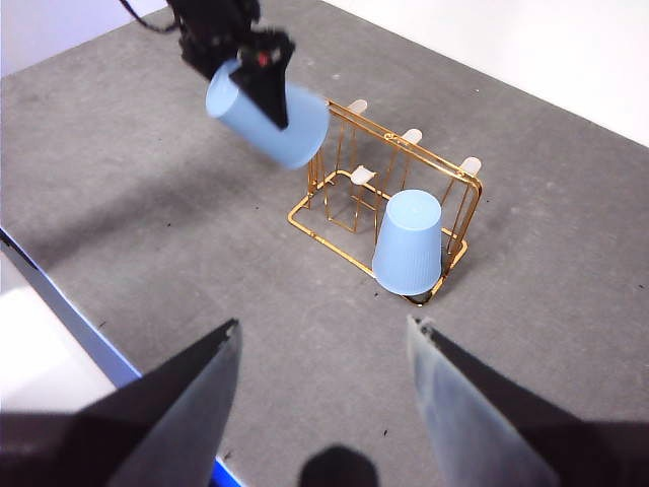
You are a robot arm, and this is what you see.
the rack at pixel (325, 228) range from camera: 63.2 cm
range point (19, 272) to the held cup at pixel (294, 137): 39.5 cm
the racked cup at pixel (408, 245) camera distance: 46.4 cm
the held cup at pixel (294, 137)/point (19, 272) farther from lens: Point (19, 272)
